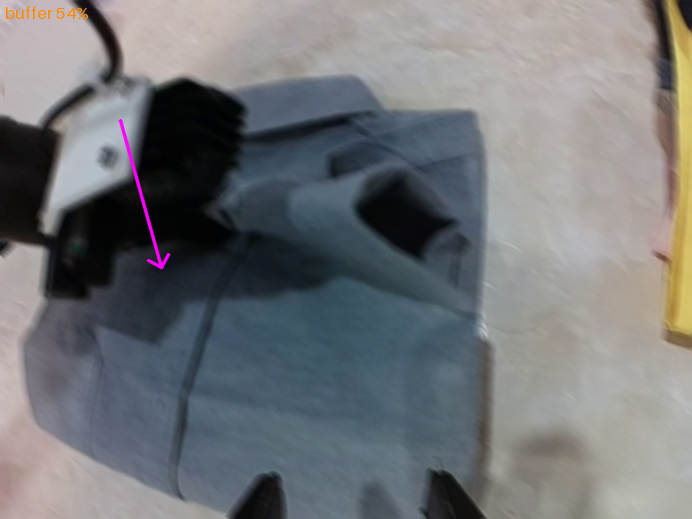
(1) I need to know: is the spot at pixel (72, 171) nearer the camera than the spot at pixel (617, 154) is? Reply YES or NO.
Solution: YES
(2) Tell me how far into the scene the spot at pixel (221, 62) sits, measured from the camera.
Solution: 328 mm
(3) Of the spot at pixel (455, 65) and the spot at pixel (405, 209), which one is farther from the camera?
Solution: The spot at pixel (455, 65)
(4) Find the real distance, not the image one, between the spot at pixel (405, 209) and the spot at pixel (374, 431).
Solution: 102 mm
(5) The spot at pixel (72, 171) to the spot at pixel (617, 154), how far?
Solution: 249 mm
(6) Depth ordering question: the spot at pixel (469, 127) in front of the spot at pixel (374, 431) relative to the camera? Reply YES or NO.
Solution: NO
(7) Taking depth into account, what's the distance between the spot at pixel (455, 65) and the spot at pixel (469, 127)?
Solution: 54 mm
